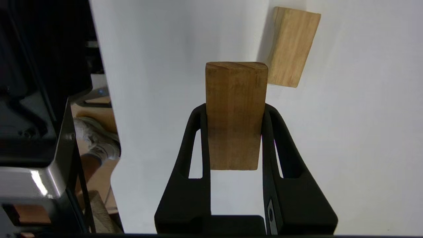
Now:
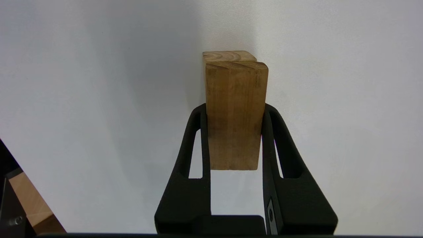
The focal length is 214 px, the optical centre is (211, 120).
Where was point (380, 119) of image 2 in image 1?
[381, 103]
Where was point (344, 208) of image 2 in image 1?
[338, 178]
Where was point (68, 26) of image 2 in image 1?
out of view
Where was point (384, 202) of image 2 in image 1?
[371, 179]
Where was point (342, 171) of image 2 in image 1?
[343, 143]
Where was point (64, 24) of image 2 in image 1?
out of view
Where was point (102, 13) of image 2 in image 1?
out of view
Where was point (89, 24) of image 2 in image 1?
out of view
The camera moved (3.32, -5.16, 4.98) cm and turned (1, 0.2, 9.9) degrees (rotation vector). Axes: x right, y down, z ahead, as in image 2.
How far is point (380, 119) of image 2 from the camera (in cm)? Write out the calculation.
Match in image 1: (381, 103)
Lens distortion: small
Without the rotation = (381, 103) rotated by (-1, -0.2, -9.9) degrees = (374, 78)
Parallax in y = 78 − 119 = -41 px
Pixels from centre = 78 − 120 = -42 px
Depth = (focal length × move down − pixels from centre × move ahead) / parallax = (214 × (-5.16) − (-42) × 4.98) / (-41) = (-1104.24 − (-209.16)) / (-41) = -895.08 / (-41) = 21.8 cm
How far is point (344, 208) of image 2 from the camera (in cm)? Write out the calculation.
Match in image 1: (338, 178)
Lens distortion: small
Without the rotation = (338, 178) rotated by (-1, -0.2, -9.9) degrees = (346, 159)
Parallax in y = 159 − 208 = -49 px
Pixels from centre = 159 − 120 = 39 px
Depth = (focal length × move down − pixels from centre × move ahead) / parallax = (214 × (-5.16) − 39 × 4.98) / (-49) = (-1104.24 − 194.22) / (-49) = -1298.46 / (-49) = 26.5 cm
